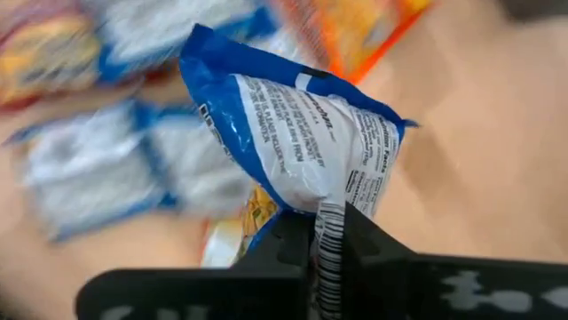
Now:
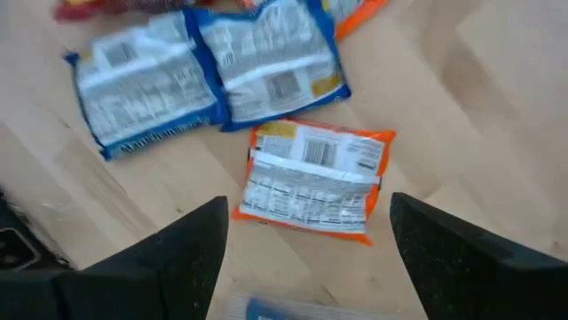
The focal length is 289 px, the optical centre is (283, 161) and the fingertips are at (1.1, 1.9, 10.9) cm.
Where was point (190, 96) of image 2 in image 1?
[136, 189]
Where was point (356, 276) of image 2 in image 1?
out of view
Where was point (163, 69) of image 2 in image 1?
[110, 167]
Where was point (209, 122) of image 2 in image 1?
[155, 208]
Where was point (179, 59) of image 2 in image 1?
[125, 159]
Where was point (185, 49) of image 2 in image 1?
[131, 149]
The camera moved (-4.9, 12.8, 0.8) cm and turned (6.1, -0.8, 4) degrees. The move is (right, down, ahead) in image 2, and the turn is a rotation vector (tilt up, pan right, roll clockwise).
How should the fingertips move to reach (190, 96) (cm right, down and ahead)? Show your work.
Match in image 1: (136, 189)
Lens distortion: small
With the camera's turn undone = (136, 189) rotated by (-6.1, 0.8, -4) degrees = (142, 230)
Parallax in y = 230 − 96 = 134 px
Pixels from centre = 230 − 161 = 69 px
Depth = (focal length × move down − pixels from centre × move ahead) / parallax = (289 × 12.8 − 69 × 0.8) / 134 = (3699.2 − 55.2) / 134 = 3644 / 134 = 27.2 cm
Right of the camera = (x − centre x) × depth / focal length = (190 − 283) × 27.2 / 289 = -8.8 cm
Down from the camera = (y − centre y) × depth / focal length = (96 − 161) × 27.2 / 289 = -6.1 cm
From the fingertips = (right, down, depth) − fingertips = (-8.8, -6.1, 27.2) − (1.1, 1.9, 10.9) = (-9.9, -8.0, 16.3) cm
Is that point where the fingertips would close? no
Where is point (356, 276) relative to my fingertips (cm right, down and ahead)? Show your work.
Match in image 1: out of view, so can't triangulate
Estimated depth ≈ 31.2 cm
Right of the camera ≈ 7.9 cm
Down from the camera ≈ 12.6 cm
From the fingertips = (right, down, depth) − fingertips = (7.9, 12.6, 31.2) − (1.1, 1.9, 10.9) = (6.8, 10.7, 20.3) cm
Is that point where the fingertips would close? no
